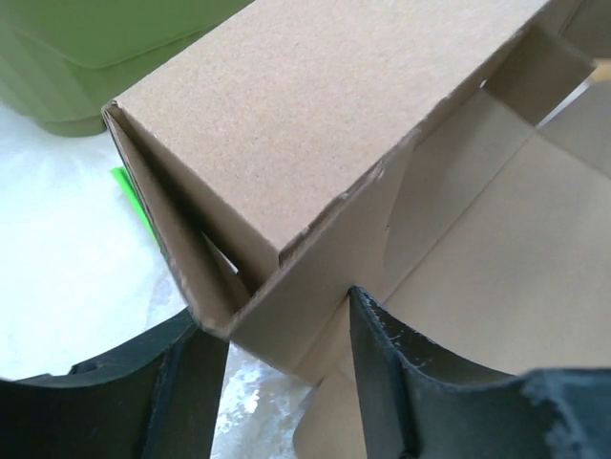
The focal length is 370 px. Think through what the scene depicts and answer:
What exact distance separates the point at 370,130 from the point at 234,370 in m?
0.19

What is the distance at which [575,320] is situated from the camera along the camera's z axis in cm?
24.8

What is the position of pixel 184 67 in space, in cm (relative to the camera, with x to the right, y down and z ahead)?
(-3.2, -4.1, 9.2)

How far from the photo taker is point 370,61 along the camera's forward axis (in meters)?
0.09

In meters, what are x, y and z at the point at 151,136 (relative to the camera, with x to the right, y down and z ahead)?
(-0.036, -0.022, 0.084)

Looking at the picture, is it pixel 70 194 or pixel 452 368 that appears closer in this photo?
pixel 452 368

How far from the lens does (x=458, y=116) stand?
327mm

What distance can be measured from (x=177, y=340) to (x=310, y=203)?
0.05 metres

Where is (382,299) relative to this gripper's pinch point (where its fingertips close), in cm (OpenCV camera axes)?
(5.6, 2.1, 10.2)

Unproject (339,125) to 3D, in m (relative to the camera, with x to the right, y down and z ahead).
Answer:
(0.006, -0.024, 0.083)

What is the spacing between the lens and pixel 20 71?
243mm

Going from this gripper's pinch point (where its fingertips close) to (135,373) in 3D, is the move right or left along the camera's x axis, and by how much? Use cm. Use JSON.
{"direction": "left", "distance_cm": 2.4}

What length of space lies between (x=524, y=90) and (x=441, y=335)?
223mm

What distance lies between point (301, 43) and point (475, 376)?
3.36 inches

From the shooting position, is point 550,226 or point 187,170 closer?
point 187,170

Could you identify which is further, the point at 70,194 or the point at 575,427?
the point at 70,194

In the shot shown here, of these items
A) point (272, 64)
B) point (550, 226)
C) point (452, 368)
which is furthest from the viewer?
point (550, 226)

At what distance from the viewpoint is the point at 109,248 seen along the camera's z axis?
26.5cm

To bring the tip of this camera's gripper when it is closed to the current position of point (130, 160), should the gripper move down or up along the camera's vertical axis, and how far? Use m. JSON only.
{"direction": "up", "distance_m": 0.042}

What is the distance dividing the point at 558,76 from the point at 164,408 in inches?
13.88

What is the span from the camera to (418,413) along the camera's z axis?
0.183 ft

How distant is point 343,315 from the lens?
16.0cm

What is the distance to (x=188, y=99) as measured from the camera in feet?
0.29

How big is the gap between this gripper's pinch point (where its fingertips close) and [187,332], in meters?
0.06

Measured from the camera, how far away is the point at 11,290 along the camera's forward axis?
249 millimetres

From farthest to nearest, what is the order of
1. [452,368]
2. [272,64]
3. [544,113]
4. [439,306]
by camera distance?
1. [544,113]
2. [439,306]
3. [272,64]
4. [452,368]
